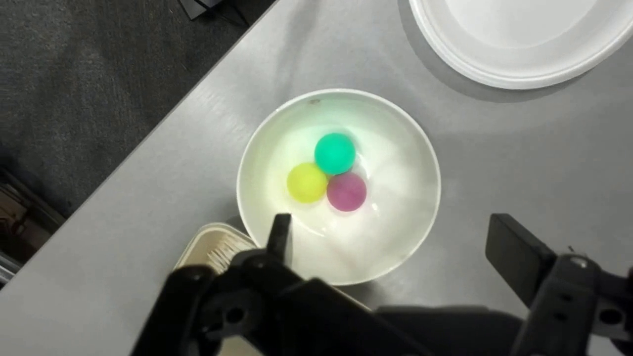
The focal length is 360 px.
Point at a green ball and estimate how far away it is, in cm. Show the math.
Location: (335, 154)
Edges: (335, 132), (335, 175)
Size in pixels = 175 - 132 = 43 px
Actual size ≈ 4.0 cm
Distance = focal length × actual size / size in pixels = 360 × 4.0 / 43 = 33.5 cm
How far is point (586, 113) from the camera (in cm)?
35.9
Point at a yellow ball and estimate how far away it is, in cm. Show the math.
Location: (306, 183)
Edges: (291, 169), (321, 197)
Size in pixels = √((321 - 291)² + (197 - 169)²) = 41 px
Actual size ≈ 4.0 cm
Distance = focal length × actual size / size in pixels = 360 × 4.0 / 41 = 35.1 cm
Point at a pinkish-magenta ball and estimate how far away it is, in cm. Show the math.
Location: (346, 192)
Edges: (328, 197), (366, 187)
Size in pixels = √((366 - 328)² + (197 - 187)²) = 39 px
Actual size ≈ 3.8 cm
Distance = focal length × actual size / size in pixels = 360 × 3.8 / 39 = 35.1 cm
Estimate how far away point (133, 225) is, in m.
0.411
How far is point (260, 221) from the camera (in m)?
0.339
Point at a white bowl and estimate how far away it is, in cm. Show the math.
Location: (405, 148)
Edges: (258, 126), (421, 242)
Size in pixels = √((421 - 258)² + (242 - 126)²) = 200 px
Actual size ≈ 17.3 cm
Distance = focal length × actual size / size in pixels = 360 × 17.3 / 200 = 31.1 cm
